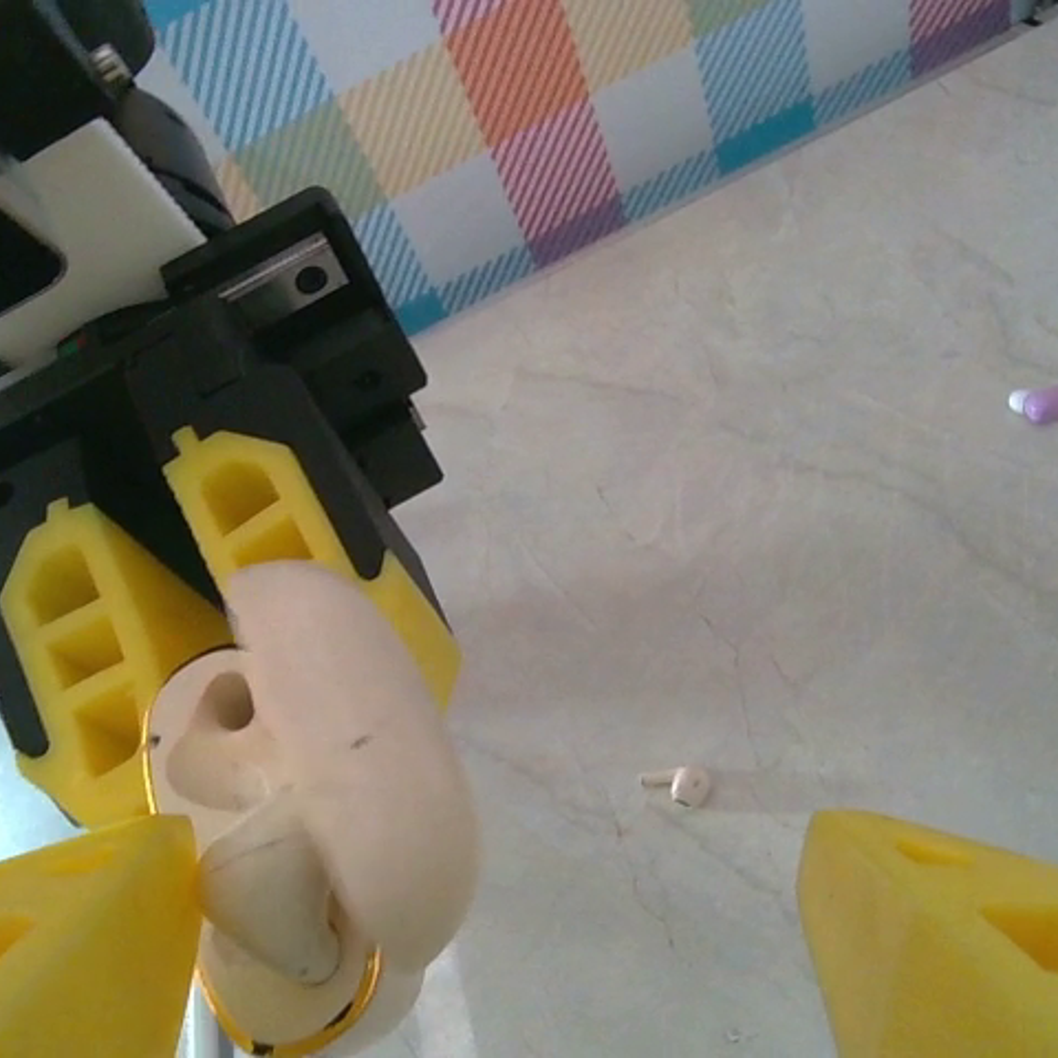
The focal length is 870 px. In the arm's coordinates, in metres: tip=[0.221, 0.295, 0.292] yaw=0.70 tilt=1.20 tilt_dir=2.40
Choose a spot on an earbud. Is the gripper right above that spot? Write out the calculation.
Earbud: at (688, 781)
Going straight down, the gripper lands at: (503, 858)
Gap right in the picture ≈ -0.008 m, after correcting for the viewing angle (in raw pixels, the point is right of the landing spot)
Gap up in the picture ≈ 0.132 m
Picture right, in the arm's axes = (cos(yaw), sin(yaw)) = (cos(0.70), sin(0.70)) = (0.765, 0.644)
Picture up, in the arm's axes = (-sin(yaw), cos(yaw)) = (-0.644, 0.765)
Move = gap right × picture right + gap up × picture up = -0.008 × (0.765, 0.644) + 0.132 × (-0.644, 0.765) = (-0.091, 0.096) m
New position = tip + move = (0.221, 0.295) + (-0.091, 0.096) = (0.130, 0.391) m
Distance to move = √((-0.091)² + 0.096²) = 0.132 m
Lined up (within 0.02 m)? 0.132 ≥ 0.02, so no
